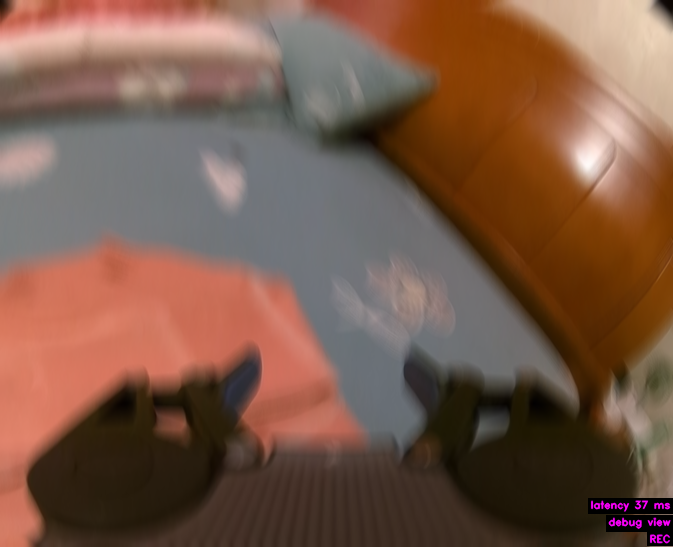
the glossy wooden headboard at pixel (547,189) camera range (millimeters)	566
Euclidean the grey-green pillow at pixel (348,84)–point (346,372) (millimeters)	694
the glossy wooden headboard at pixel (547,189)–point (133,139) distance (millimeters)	870
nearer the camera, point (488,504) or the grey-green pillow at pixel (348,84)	point (488,504)
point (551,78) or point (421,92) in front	point (551,78)
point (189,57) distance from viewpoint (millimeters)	531
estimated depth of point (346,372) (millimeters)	339
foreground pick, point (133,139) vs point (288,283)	point (288,283)
